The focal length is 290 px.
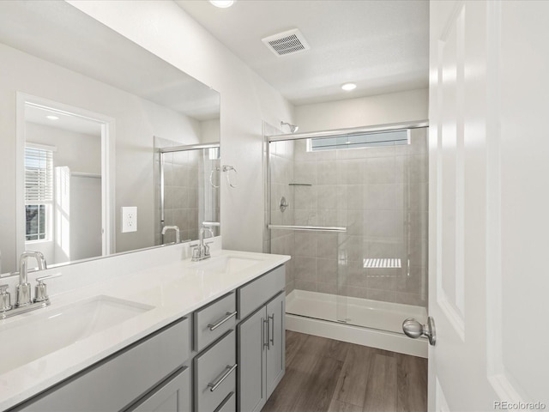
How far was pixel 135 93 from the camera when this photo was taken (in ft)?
5.14

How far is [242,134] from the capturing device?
254cm

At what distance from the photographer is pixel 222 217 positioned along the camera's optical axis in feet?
7.49

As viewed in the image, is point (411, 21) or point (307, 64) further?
point (307, 64)

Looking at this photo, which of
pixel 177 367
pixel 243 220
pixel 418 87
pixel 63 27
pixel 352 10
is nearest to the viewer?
pixel 177 367

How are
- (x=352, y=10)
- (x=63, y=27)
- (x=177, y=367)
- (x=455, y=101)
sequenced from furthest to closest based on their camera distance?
(x=352, y=10) > (x=63, y=27) > (x=177, y=367) > (x=455, y=101)

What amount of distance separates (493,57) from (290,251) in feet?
9.90

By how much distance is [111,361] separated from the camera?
0.79 m

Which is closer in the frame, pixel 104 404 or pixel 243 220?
pixel 104 404

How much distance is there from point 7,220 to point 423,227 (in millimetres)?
2987

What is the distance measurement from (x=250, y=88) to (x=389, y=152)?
1.53 m

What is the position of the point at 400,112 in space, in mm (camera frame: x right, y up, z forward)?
(1439, 1066, 3285)

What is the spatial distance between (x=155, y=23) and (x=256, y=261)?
156 cm

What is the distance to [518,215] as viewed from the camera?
31cm

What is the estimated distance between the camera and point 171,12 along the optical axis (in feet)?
5.86

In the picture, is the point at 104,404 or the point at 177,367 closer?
the point at 104,404

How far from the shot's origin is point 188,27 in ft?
6.33

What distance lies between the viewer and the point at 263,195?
2924 millimetres

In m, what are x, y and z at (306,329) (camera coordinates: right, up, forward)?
(0.32, -1.21, 2.81)

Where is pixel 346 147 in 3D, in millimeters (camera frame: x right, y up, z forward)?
(766, 621, 3031)

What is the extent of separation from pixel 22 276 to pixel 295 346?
2.14 metres

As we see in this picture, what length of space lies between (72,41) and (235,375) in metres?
1.71

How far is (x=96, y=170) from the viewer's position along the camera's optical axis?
53.7 inches
